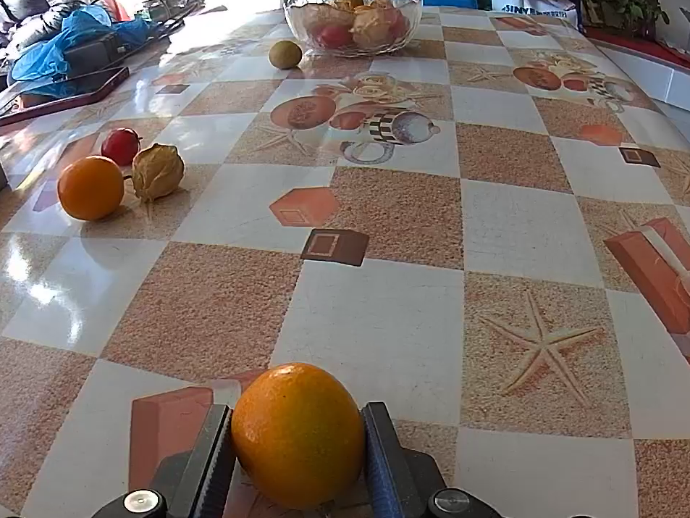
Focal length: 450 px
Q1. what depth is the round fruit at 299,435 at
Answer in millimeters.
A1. 102 mm

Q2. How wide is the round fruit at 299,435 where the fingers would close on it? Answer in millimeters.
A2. 32 mm

